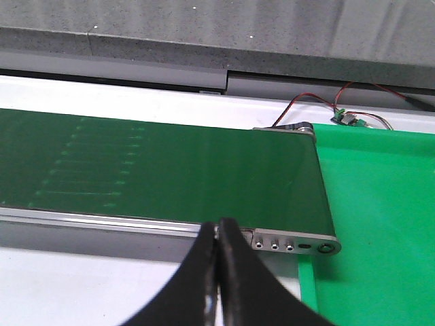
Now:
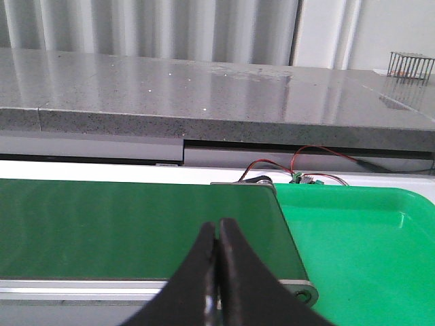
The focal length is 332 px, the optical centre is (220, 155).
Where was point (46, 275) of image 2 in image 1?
[117, 211]
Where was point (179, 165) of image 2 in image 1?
[222, 93]
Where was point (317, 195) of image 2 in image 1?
[357, 138]
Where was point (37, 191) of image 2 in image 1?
[98, 128]
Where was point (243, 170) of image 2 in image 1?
[286, 104]
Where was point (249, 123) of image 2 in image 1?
[296, 56]
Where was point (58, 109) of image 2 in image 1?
[107, 34]
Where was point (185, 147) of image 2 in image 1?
[228, 76]
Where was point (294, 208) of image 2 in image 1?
[332, 149]
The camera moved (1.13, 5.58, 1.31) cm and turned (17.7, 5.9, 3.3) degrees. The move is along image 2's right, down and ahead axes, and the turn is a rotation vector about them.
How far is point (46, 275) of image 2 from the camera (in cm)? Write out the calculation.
Same point in image 1: (117, 211)
Lens distortion: small
With the camera's turn undone = (117, 211) rotated by (-17.7, -5.9, -3.3) degrees = (71, 339)
Disparity in y = 339 − 275 = 64 px
Pixels from centre = 339 − 155 = 184 px
Depth = (focal length × move down − pixels from centre × move ahead) / disparity = (332 × 5.58 − 184 × 1.31) / 64 = (1852.56 − 241.04) / 64 = 1611.52 / 64 = 25.2 cm
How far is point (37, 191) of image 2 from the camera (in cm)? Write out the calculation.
Same point in image 1: (98, 128)
Lens distortion: small
With the camera's turn undone = (98, 128) rotated by (-17.7, -5.9, -3.3) degrees = (55, 242)
Disparity in y = 242 − 191 = 51 px
Pixels from centre = 242 − 155 = 87 px
Depth = (focal length × move down − pixels from centre × move ahead) / disparity = (332 × 5.58 − 87 × 1.31) / 51 = (1852.56 − 113.97) / 51 = 1738.59 / 51 = 34.1 cm
